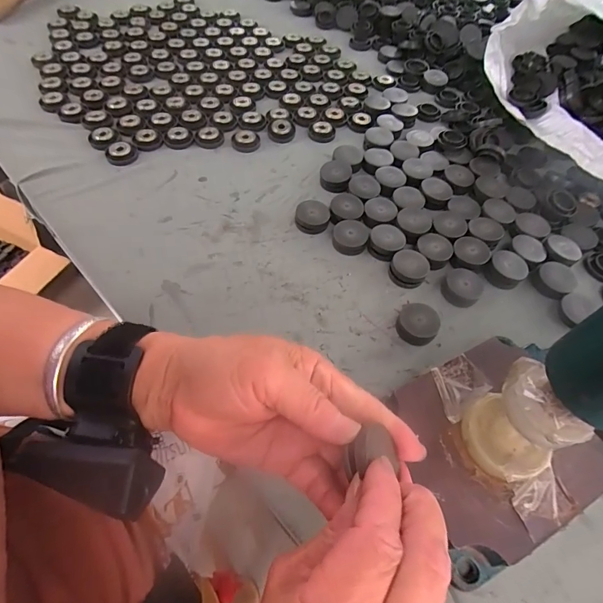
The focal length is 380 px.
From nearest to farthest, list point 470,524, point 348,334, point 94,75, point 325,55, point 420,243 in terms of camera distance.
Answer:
point 470,524, point 348,334, point 420,243, point 94,75, point 325,55

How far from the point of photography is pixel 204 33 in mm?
566

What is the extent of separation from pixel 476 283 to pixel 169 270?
274 millimetres

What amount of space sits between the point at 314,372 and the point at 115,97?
1.497 feet

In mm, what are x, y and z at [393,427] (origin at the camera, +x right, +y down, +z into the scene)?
(48, 66, 200)

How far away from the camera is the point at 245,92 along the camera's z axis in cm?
48.7

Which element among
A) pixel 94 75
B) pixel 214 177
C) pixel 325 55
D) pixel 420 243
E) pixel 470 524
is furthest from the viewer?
pixel 325 55

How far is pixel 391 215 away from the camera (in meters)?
0.37

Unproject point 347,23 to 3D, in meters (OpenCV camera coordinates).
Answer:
(0.072, -0.438, 0.594)

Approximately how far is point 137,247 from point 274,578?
28.9 centimetres

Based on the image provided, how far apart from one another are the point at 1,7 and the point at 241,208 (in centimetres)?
54.4

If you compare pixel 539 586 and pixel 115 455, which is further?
pixel 539 586

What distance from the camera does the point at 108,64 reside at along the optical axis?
0.50 metres

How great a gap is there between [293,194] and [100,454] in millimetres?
295

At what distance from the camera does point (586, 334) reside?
15.6 centimetres

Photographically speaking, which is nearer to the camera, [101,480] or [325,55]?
[101,480]

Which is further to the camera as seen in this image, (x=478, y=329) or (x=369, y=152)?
(x=369, y=152)

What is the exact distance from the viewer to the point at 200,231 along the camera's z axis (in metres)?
0.37

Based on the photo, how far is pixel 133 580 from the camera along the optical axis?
228 millimetres

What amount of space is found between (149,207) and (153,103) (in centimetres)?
17.0

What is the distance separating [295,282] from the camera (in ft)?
1.11

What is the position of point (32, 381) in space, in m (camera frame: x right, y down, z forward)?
(-0.144, 0.043, 0.204)

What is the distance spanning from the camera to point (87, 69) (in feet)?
1.64
